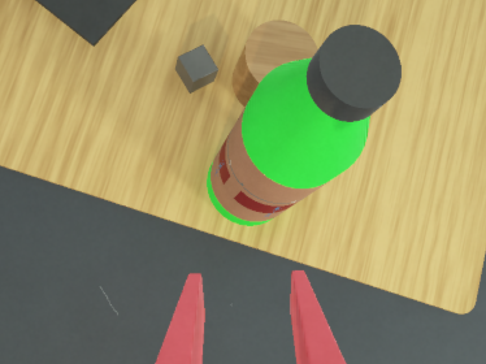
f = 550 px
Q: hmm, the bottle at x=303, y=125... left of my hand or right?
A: Right.
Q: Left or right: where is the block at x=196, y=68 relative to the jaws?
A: Left.
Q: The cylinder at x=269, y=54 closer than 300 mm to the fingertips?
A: Yes.
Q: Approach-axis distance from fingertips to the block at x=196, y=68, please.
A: 0.209 m.
